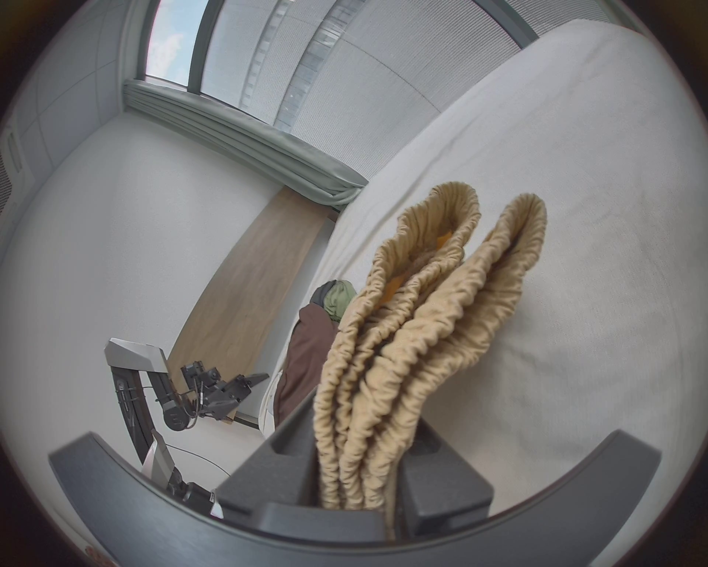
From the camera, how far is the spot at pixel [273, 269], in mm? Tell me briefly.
The depth of the spot at pixel [273, 269] is 1032 mm.

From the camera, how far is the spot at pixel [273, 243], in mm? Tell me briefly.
The depth of the spot at pixel [273, 243] is 1086 mm.

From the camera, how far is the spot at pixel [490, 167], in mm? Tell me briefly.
The depth of the spot at pixel [490, 167] is 266 mm.

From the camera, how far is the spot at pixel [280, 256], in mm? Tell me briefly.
The depth of the spot at pixel [280, 256] is 1080 mm.

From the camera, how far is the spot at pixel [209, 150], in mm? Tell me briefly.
The depth of the spot at pixel [209, 150] is 1040 mm.

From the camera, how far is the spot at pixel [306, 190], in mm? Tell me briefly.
The depth of the spot at pixel [306, 190] is 1208 mm.

